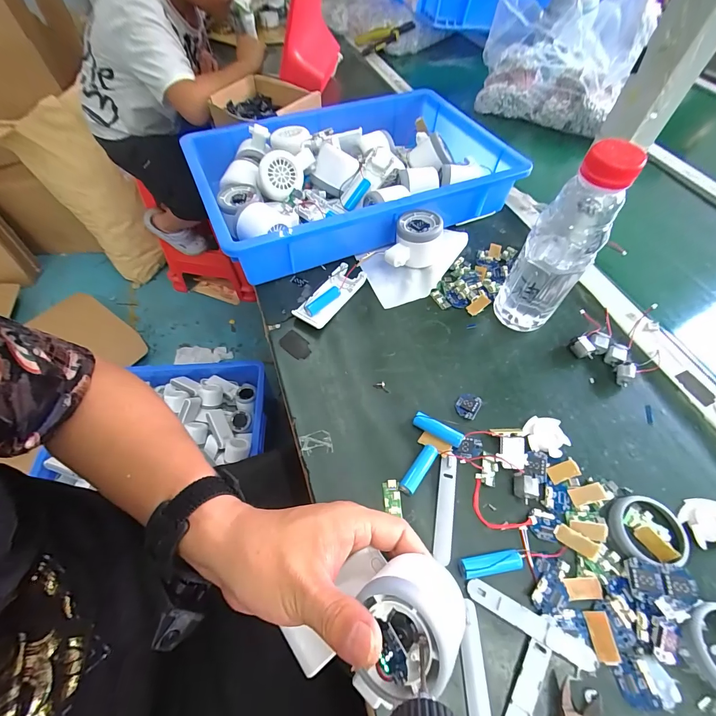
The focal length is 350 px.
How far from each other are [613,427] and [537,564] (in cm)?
16.7

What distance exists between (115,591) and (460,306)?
44.9cm

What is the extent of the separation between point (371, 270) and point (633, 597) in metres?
0.41

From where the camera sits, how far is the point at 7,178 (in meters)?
1.23

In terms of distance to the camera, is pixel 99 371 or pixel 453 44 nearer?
pixel 99 371

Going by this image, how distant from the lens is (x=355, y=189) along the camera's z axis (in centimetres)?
49.3

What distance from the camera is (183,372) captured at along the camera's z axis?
0.97 m

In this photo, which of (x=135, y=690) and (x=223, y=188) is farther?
(x=223, y=188)

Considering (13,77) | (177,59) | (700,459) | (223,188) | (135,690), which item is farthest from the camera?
(13,77)

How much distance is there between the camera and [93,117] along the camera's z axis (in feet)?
2.72

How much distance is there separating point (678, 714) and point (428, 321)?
370 millimetres

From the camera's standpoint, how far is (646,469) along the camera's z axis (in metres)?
0.33

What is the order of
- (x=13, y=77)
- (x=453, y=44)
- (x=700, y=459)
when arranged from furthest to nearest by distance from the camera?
(x=13, y=77)
(x=453, y=44)
(x=700, y=459)

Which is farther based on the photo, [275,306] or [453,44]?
[453,44]

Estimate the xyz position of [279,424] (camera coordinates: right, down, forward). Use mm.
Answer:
(-254, 214, 1119)

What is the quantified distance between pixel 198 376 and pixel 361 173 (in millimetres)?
746

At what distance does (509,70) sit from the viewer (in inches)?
28.33

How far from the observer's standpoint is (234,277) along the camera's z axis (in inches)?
50.91

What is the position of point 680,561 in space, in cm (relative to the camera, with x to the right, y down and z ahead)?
(26.5, 16.7, 28.3)

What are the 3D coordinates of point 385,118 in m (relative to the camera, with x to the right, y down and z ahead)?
(0.048, -0.408, 0.588)

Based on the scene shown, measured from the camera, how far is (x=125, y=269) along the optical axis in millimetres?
1351

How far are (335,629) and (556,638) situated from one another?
0.19 meters

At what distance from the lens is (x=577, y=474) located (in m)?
0.33
